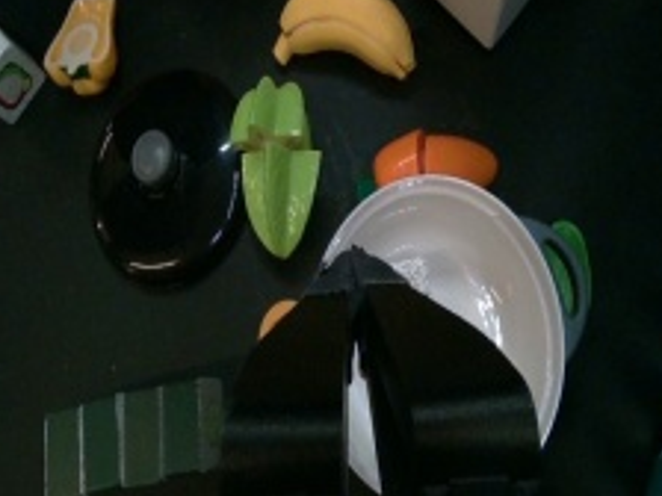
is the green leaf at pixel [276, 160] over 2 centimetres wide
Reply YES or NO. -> YES
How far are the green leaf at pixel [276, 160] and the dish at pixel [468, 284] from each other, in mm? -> About 116 millimetres, straight-line.
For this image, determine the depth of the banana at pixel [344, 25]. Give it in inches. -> Somewhere near 12 inches.
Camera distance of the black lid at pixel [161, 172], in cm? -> Roughly 28 centimetres from the viewpoint.
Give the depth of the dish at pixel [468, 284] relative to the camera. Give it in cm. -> Depth: 25 centimetres.
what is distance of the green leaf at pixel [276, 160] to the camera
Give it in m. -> Around 0.26 metres.
